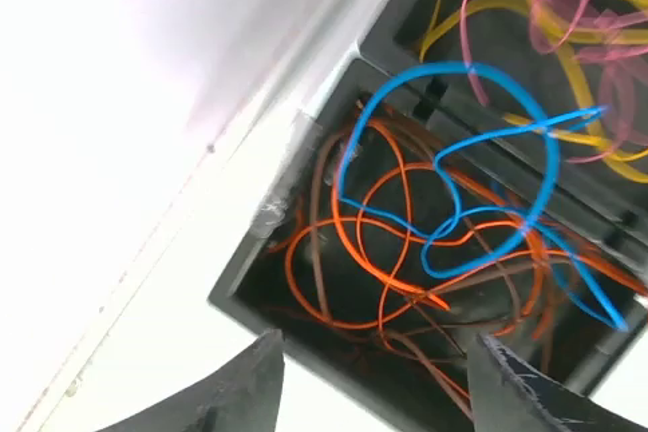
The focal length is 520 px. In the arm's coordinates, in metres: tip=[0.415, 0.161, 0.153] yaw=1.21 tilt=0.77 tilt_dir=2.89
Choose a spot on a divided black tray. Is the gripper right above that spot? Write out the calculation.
Divided black tray: at (390, 384)
Going straight down, the gripper lands at: (405, 281)
Offset right in the image ≈ -0.004 m
Offset up in the image ≈ -0.041 m
Image right, in the arm's axes = (cos(yaw), sin(yaw)) = (cos(1.21), sin(1.21)) = (0.353, 0.936)
Image up, in the arm's axes = (-sin(yaw), cos(yaw)) = (-0.936, 0.353)
Move = offset right · image right + offset up · image up = -0.004 · (0.353, 0.936) + (-0.041) · (-0.936, 0.353) = (0.037, -0.018) m
Goal = tip + move = (0.415, 0.161) + (0.037, -0.018) = (0.452, 0.143) m
Length of the move = √(0.037² + (-0.018)²) = 0.041 m
Lined up (within 0.02 m)? 0.041 ≥ 0.02, so no
